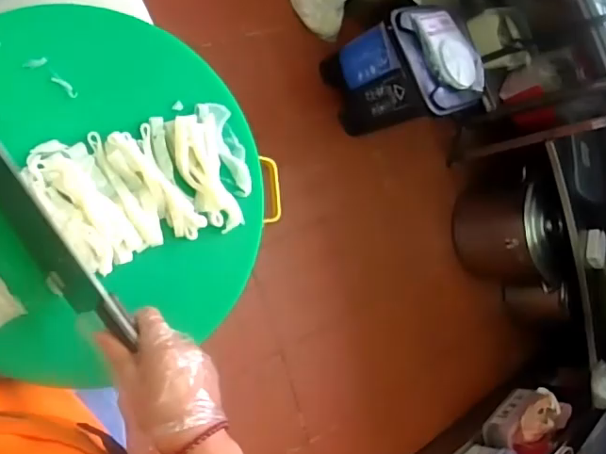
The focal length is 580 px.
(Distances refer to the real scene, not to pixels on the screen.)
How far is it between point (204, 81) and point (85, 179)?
192 millimetres

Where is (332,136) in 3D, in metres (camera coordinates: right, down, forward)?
(0.099, -0.269, 1.737)

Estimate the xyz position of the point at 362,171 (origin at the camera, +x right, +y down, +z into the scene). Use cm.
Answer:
(19.2, -17.3, 179.7)

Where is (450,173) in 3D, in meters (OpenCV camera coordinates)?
(0.514, -0.190, 1.944)

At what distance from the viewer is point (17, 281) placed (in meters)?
0.51

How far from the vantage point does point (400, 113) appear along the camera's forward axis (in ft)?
5.42

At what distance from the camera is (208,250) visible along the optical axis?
622 mm

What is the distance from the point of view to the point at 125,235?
563mm

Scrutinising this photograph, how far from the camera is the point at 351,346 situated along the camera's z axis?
5.694ft

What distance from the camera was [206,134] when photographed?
2.105 feet

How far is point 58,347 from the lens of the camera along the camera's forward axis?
51.4cm

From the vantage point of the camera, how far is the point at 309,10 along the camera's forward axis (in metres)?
1.79

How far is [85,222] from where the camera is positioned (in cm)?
53.7
